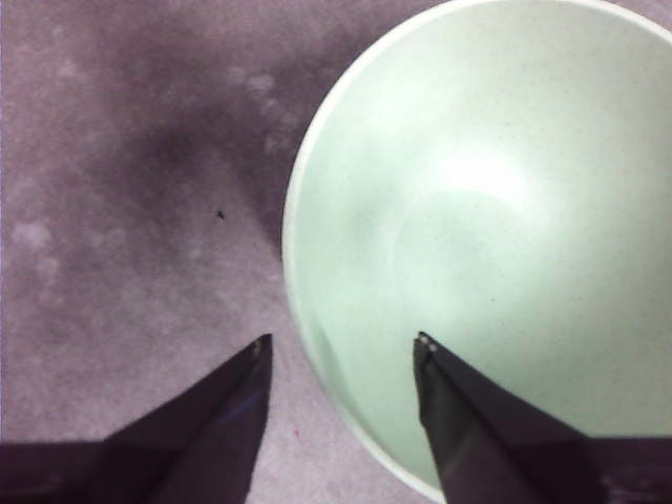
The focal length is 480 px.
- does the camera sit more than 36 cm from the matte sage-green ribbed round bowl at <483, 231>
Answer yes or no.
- no
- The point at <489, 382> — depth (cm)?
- Roughly 10.0 cm from the viewpoint.
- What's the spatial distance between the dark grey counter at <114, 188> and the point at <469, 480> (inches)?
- They're about 8.0 in apart.
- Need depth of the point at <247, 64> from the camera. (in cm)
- Somewhere near 24.0 cm.
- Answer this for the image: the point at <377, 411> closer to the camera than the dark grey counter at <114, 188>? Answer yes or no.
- yes
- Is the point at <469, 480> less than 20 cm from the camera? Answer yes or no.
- yes
